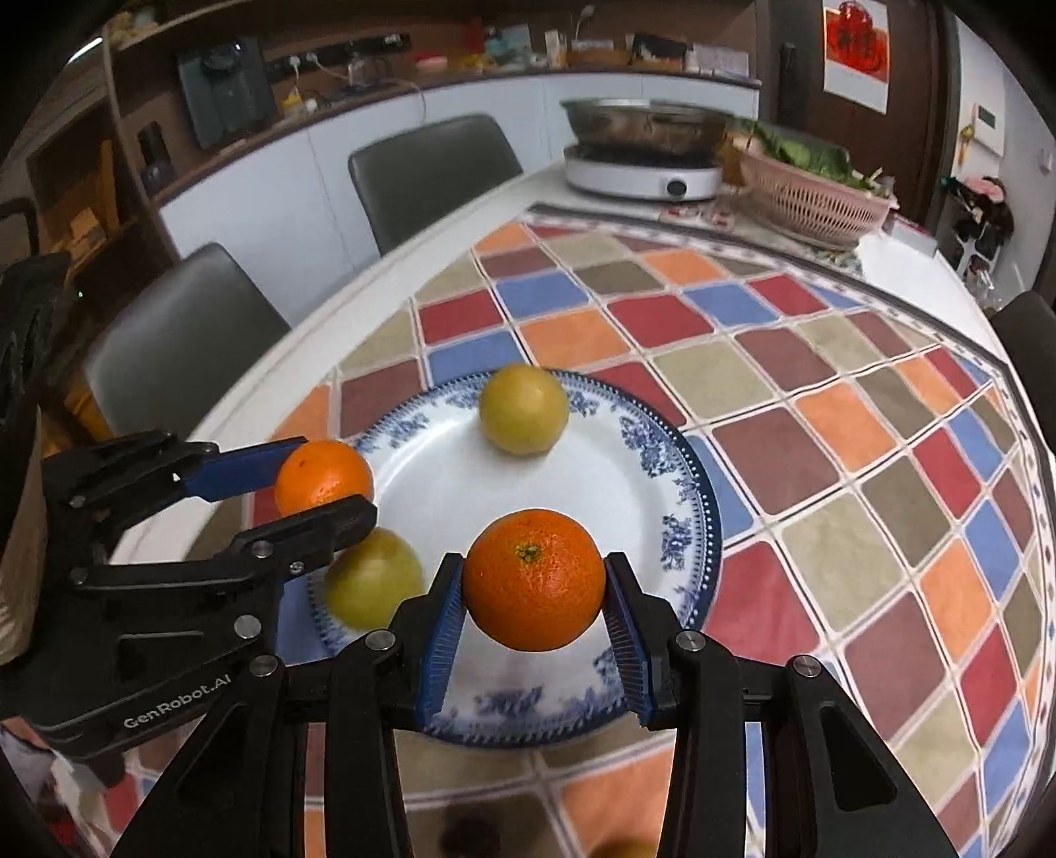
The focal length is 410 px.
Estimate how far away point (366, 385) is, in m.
0.290
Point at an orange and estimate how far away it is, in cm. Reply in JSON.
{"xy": [533, 576], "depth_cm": 9.4}
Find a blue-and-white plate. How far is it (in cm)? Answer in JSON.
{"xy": [621, 468], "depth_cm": 21.4}
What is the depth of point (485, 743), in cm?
13.2
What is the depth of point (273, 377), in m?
0.320
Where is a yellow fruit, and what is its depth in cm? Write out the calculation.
Pixel: (522, 400)
Opposite edges: (524, 364), (524, 455)
Size in the image = 455 - 364 = 91 px
True size ≈ 4.7 cm
Distance from the camera = focal length · true size / size in the image = 410 · 4.7 / 91 = 21.2 cm
